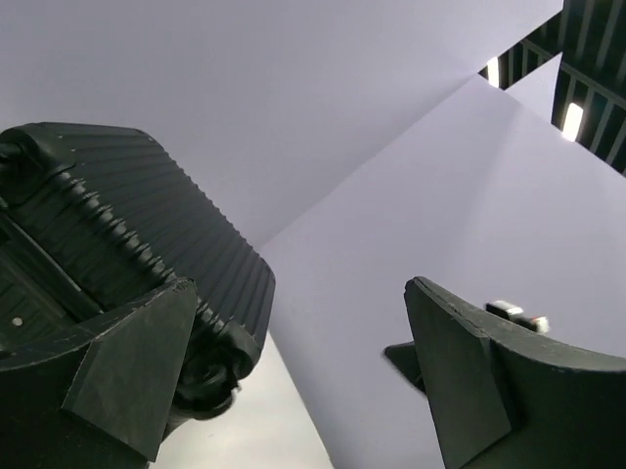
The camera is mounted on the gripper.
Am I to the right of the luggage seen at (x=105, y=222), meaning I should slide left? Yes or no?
yes
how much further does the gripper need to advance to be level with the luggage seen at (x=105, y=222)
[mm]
About 191 millimeters.
